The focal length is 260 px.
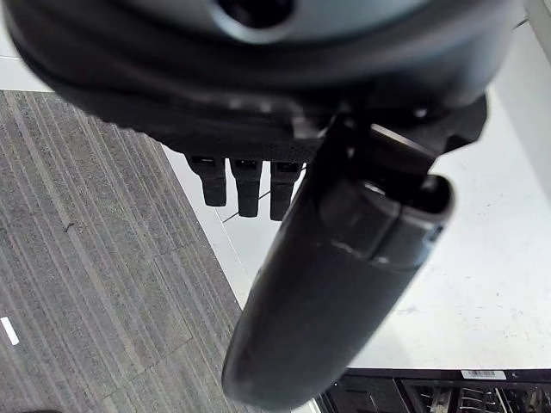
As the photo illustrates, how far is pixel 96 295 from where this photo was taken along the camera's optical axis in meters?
0.60

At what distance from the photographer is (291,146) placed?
0.253 ft

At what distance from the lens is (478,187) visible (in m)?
0.35

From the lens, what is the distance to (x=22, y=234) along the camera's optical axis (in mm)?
559

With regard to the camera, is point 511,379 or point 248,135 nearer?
point 248,135

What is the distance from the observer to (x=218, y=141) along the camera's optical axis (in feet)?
0.25

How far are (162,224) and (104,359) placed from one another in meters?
0.35

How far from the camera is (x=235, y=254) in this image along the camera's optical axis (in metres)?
0.80

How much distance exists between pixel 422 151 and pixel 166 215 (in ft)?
2.72

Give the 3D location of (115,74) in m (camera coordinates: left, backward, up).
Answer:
(0.031, -0.048, 0.026)

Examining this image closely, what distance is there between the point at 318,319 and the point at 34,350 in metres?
0.69

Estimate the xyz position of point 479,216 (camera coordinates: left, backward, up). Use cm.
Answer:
(-26.7, -36.3, -0.1)

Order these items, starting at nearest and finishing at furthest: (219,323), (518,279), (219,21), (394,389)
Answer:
(219,21) → (518,279) → (394,389) → (219,323)

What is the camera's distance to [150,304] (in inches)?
26.29

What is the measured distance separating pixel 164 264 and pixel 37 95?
538mm

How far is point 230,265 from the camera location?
2.786 feet

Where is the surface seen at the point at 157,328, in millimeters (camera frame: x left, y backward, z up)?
(326, -657, -282)

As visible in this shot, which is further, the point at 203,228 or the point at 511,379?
the point at 203,228

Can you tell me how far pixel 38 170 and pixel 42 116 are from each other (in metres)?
0.15

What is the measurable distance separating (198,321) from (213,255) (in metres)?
0.20

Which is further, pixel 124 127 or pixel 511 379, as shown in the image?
pixel 511 379

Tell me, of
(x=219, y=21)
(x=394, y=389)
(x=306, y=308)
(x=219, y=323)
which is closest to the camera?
(x=219, y=21)

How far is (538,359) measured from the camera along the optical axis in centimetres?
38.0
